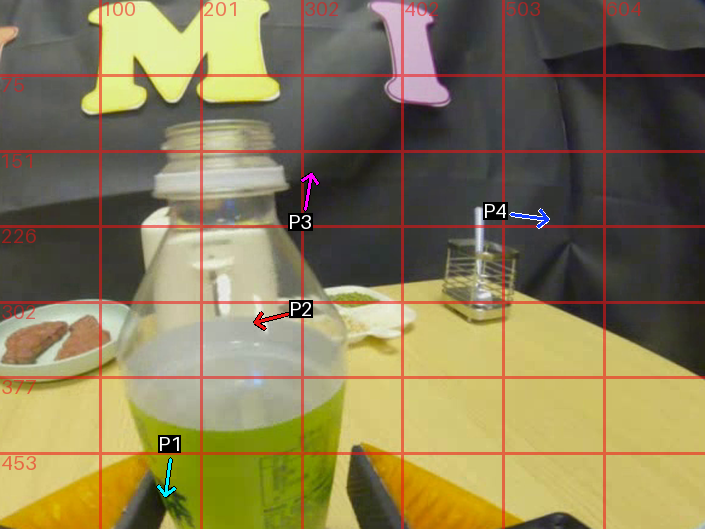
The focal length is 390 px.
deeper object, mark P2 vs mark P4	mark P4
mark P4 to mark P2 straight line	36.8 in
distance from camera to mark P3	24.8 in
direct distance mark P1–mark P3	23.6 in
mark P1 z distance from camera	3.4 in
